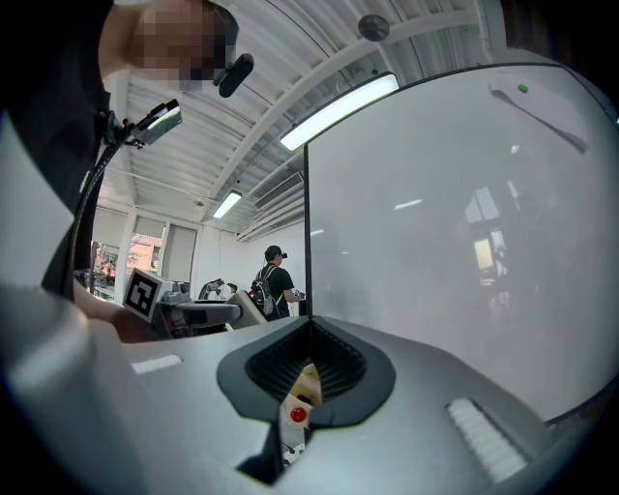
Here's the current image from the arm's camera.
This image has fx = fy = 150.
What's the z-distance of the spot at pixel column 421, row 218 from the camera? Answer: 9.2 in
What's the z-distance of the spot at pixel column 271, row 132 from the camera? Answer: 56.9 in
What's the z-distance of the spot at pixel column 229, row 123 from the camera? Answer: 49.3 in
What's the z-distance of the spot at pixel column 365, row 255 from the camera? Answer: 11.6 in
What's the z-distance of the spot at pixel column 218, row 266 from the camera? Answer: 144.6 in
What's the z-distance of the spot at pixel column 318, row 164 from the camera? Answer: 17.1 in
